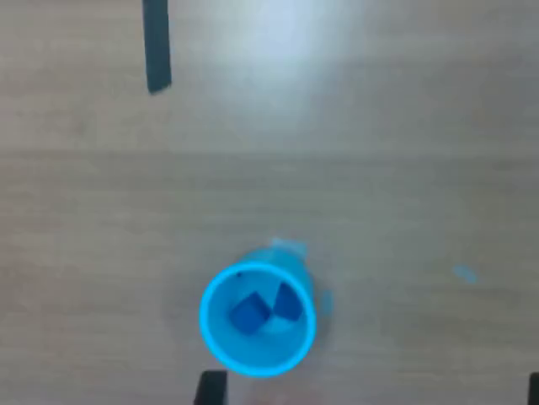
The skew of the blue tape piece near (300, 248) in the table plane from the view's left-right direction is 19 deg.
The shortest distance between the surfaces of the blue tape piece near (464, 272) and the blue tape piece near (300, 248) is 13.1 centimeters.
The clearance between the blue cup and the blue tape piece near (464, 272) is 12.3 centimeters.
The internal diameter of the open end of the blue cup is 9.3 centimeters.
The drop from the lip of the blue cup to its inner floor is 7.2 centimeters.
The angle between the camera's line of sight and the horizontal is 75 deg.
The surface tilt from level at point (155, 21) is 0 deg.
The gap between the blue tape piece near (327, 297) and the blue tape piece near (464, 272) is 11.0 centimeters.
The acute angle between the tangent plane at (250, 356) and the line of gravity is 1 deg.
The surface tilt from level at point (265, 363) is 88 deg.
